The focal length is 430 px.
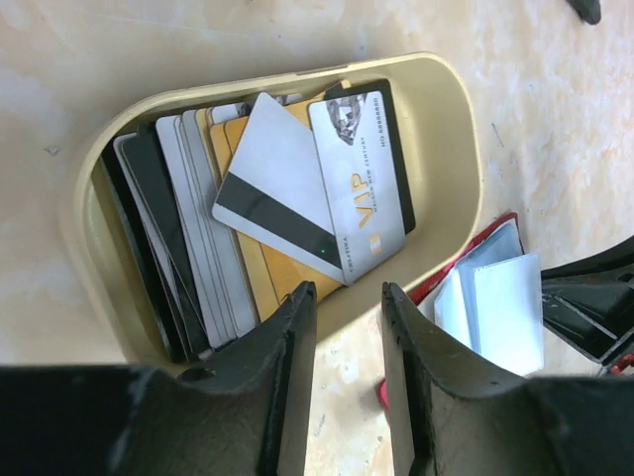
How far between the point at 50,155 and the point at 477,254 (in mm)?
251

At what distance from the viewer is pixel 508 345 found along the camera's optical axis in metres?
0.29

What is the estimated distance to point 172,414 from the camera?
0.127 feet

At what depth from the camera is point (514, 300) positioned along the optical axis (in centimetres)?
28.6

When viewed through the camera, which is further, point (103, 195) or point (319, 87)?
point (319, 87)

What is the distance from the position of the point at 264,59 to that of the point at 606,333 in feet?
0.91

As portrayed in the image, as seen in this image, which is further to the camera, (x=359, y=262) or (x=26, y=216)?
(x=359, y=262)

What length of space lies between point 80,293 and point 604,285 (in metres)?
0.30

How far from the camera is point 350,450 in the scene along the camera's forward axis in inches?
9.67

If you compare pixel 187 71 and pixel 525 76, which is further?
pixel 525 76

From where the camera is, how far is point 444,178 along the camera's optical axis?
239 millimetres

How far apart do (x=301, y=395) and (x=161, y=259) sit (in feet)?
0.27

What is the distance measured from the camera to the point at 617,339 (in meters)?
0.27

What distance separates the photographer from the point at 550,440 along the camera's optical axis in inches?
1.16

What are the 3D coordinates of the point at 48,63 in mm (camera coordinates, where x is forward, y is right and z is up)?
(146, -88, 57)

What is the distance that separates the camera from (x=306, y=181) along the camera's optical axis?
18.6cm

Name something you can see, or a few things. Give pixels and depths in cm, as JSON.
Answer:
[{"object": "beige oval tray", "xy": [447, 149], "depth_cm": 23.2}, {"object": "credit cards", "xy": [268, 208], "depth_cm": 17.4}]

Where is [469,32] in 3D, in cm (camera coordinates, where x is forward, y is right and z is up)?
(28.0, 10.3, 13.9)
